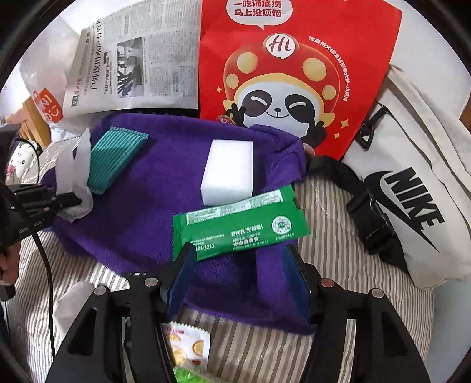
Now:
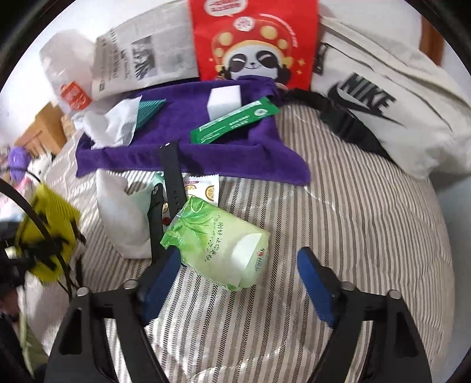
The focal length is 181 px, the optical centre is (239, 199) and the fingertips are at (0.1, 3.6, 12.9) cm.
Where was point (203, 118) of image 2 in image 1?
[193, 191]
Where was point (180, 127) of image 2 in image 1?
[160, 203]
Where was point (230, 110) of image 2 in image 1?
[235, 198]
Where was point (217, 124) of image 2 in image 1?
[213, 222]
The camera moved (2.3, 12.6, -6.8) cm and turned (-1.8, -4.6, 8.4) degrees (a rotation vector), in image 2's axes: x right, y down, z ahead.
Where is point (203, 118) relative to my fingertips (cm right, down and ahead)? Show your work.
Same point in image 1: (193, 191)
Lens distortion: too large to triangulate
Depth ≈ 27.4 cm
Right of the camera ≈ -6.0 cm
Down from the camera ≈ -13.4 cm
From the fingertips = (right, down, depth) - fingertips = (-6.0, -13.4, 27.4) - (0.1, 3.6, 12.9) = (-6.1, -17.0, 14.5) cm
Between the fingers? no
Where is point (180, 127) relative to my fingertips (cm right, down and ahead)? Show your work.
Same point in image 1: (160, 203)
Lens distortion: too large to triangulate
Depth ≈ 26.6 cm
Right of the camera ≈ -9.6 cm
Down from the camera ≈ -11.7 cm
From the fingertips = (right, down, depth) - fingertips = (-9.6, -11.7, 26.6) - (0.1, 3.6, 12.9) = (-9.7, -15.3, 13.7) cm
Between the fingers? no
